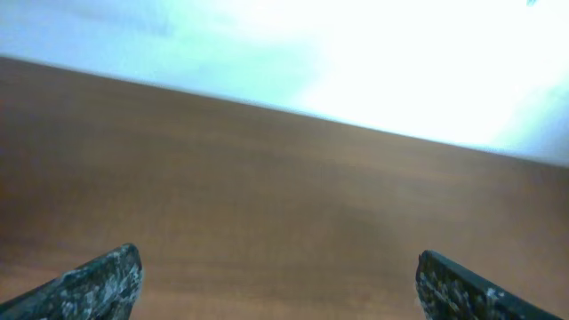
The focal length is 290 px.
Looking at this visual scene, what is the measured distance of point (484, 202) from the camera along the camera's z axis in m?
0.599

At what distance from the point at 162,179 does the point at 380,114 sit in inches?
19.84

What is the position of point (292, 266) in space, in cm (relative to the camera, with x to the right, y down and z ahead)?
(1.0, 15.0, 40.8)

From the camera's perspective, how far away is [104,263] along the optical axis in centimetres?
7.6

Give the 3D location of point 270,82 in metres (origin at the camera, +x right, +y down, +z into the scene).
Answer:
(-0.032, -0.171, 0.631)

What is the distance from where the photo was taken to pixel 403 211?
0.529 metres

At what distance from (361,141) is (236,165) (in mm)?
293

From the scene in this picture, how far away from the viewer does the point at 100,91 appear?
22.50 inches

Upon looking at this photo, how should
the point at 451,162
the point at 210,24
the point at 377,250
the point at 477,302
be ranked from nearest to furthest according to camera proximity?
the point at 477,302
the point at 377,250
the point at 210,24
the point at 451,162

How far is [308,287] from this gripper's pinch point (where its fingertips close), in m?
0.330

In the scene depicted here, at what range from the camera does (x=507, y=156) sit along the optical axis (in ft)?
2.451

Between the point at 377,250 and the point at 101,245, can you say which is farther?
the point at 377,250

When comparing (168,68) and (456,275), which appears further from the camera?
(168,68)

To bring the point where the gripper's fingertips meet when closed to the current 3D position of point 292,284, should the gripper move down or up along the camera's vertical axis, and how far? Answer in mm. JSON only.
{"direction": "down", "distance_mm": 135}

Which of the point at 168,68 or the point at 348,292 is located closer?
the point at 348,292

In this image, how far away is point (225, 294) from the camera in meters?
0.362

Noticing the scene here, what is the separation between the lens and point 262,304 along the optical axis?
36.4cm

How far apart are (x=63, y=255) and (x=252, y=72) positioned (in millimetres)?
452

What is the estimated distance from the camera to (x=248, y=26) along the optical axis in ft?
1.797

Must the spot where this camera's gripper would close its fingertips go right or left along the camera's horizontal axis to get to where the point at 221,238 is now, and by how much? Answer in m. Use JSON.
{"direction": "left", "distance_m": 0.090}

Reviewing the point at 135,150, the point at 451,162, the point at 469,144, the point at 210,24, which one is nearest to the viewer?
the point at 135,150

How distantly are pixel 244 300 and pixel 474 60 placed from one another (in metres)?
0.630

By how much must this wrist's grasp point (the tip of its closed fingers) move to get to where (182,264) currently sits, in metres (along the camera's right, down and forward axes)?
(-0.133, 0.102, 0.281)

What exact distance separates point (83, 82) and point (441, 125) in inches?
31.99

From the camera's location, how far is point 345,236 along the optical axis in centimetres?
46.3

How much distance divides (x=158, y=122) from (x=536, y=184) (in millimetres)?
866

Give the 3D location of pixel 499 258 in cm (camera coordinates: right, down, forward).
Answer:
(37.7, 17.2, 50.4)
